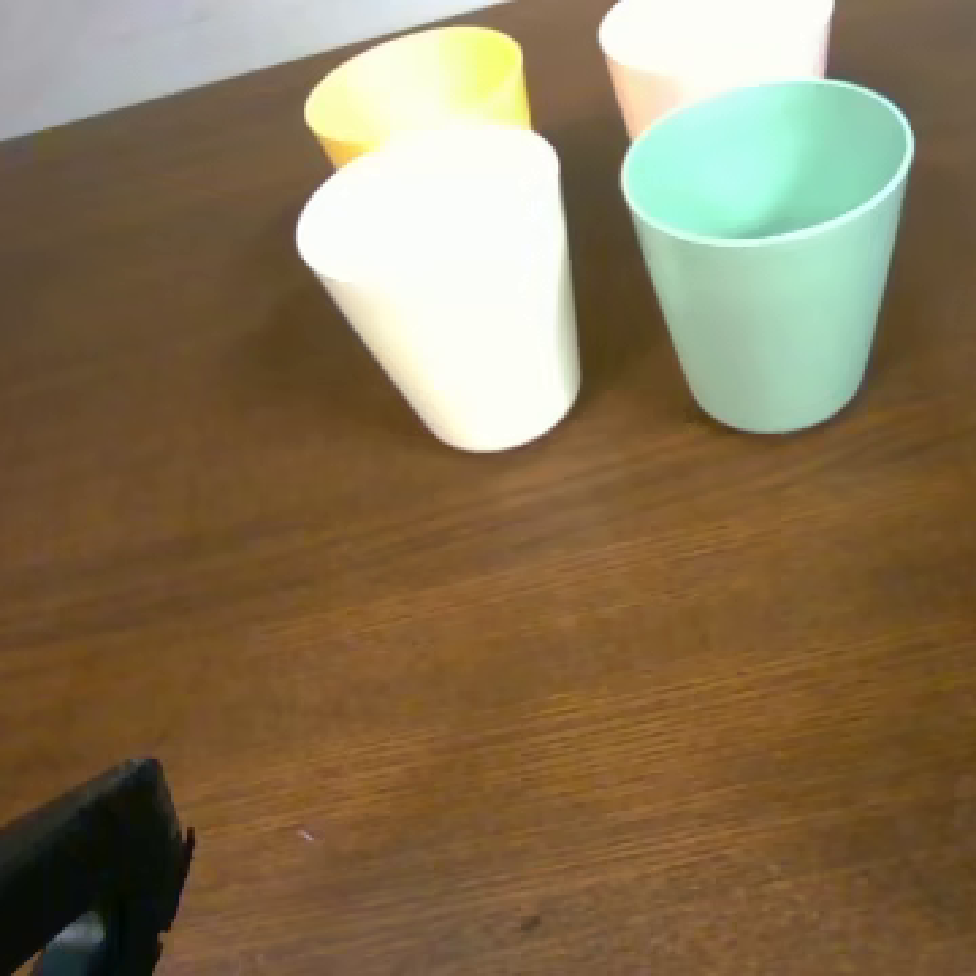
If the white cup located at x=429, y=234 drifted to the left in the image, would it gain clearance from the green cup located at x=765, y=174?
yes
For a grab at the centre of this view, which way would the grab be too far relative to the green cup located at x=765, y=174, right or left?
left
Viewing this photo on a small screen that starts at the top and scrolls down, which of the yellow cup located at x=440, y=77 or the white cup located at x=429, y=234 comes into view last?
the white cup
